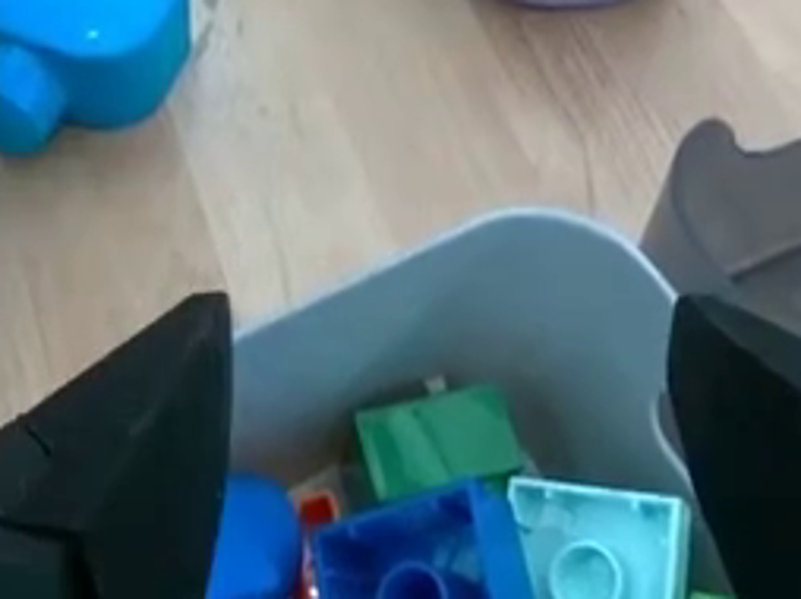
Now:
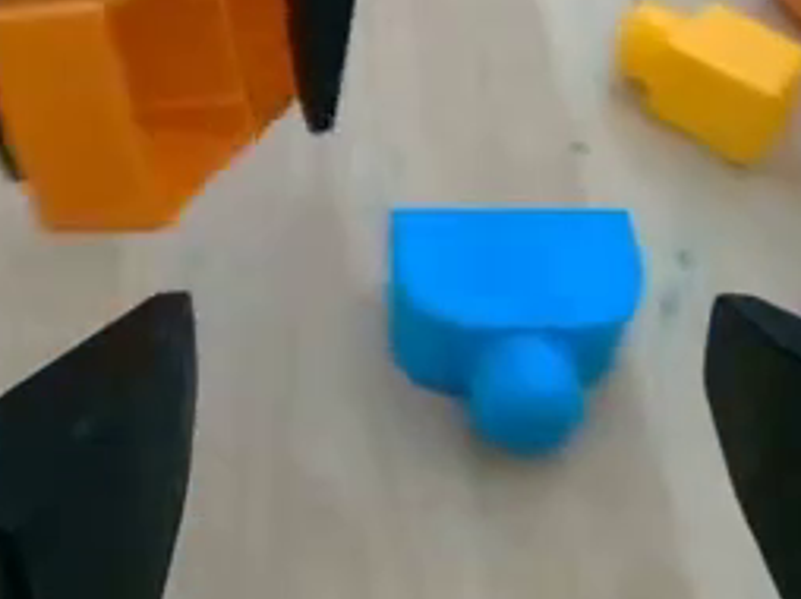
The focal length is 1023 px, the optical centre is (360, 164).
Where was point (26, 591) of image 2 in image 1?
on the gripper
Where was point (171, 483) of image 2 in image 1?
on the gripper
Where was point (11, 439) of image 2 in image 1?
on the gripper
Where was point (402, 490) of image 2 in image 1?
out of view
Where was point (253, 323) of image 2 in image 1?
out of view
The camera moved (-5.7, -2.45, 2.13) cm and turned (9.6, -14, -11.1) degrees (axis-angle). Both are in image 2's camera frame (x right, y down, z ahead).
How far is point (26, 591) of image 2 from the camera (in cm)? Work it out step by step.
In image 1: it moves with the camera, so can't triangulate
Estimated depth ≈ 6.4 cm
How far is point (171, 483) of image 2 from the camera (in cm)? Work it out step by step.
In image 1: it moves with the camera, so can't triangulate
Estimated depth ≈ 9.4 cm
